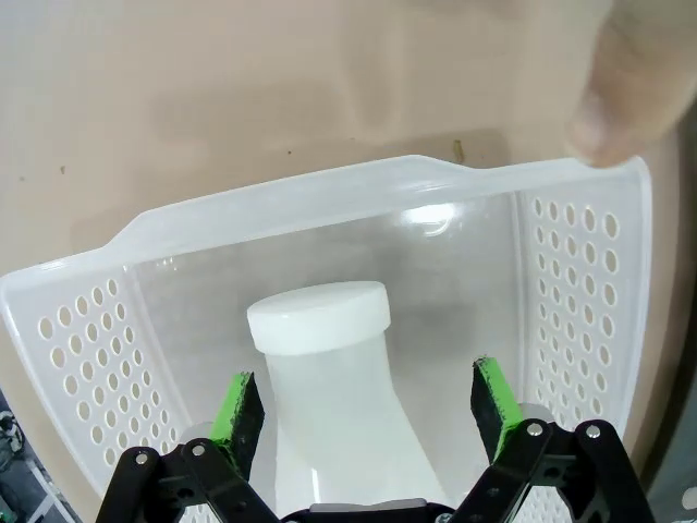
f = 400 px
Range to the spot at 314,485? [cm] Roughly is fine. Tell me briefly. The spot at 314,485 sits 13 cm from the camera.
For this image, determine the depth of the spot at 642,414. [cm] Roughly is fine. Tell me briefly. The distance between the lens and the spot at 642,414 is 20 cm.
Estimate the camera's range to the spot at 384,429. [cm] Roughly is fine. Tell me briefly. Measured from the camera, the spot at 384,429 is 13 cm away.
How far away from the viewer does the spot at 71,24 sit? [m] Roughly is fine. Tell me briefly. The distance from the camera to the spot at 71,24 is 0.14 m.
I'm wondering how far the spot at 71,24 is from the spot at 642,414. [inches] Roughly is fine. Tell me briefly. Measured point to point, the spot at 642,414 and the spot at 71,24 are 16 in apart.
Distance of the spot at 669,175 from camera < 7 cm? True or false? false
